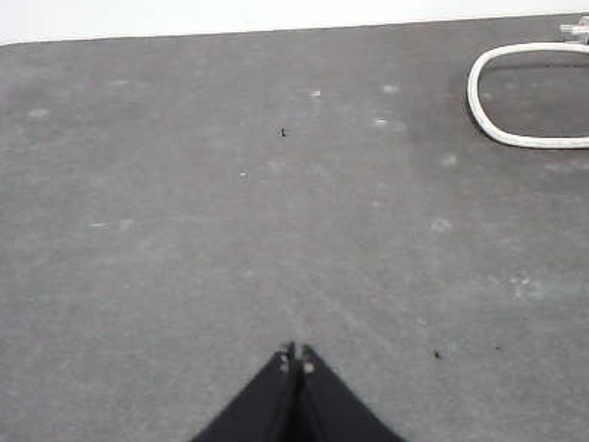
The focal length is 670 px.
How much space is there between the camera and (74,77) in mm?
664

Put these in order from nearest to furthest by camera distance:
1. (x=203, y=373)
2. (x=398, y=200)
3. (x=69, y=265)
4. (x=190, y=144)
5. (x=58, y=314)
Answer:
(x=203, y=373), (x=58, y=314), (x=69, y=265), (x=398, y=200), (x=190, y=144)

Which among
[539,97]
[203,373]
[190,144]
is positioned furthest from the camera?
[539,97]

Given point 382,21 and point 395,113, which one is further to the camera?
point 382,21

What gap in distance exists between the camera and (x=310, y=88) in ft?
1.977

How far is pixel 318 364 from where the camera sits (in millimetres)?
120

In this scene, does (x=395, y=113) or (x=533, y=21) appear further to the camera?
(x=533, y=21)

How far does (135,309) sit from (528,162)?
281 millimetres

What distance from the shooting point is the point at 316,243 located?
0.388m

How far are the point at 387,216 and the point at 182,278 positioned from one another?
0.130m

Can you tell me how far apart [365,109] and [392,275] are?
0.763 ft

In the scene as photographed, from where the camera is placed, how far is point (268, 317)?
33.4 cm

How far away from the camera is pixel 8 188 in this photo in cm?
46.8

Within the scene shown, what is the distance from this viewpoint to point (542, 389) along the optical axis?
0.933 ft

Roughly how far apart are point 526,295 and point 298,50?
17.07 inches

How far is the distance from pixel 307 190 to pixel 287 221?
0.131 feet

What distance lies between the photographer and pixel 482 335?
31.4cm

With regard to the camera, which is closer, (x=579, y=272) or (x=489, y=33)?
(x=579, y=272)

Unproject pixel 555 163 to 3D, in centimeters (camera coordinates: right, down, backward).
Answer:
(17.8, -3.9, -45.5)

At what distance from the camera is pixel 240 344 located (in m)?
0.319

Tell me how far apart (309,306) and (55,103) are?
37.8 centimetres

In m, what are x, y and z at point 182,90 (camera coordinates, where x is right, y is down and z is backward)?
(-0.103, -0.121, -0.617)

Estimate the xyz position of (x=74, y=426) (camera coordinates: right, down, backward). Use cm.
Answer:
(-9.3, 8.7, -28.2)
